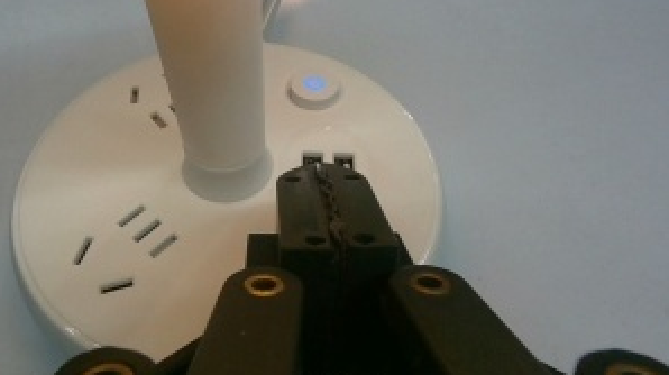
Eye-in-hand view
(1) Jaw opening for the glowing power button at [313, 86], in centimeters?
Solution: Somewhere near 1.4 cm.
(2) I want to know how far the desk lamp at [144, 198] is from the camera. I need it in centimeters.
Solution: Around 12.9 cm.
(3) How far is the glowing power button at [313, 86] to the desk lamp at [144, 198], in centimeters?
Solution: I'd say 6.1 cm.
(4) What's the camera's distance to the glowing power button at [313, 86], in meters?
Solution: The camera is 0.150 m from the glowing power button at [313, 86].
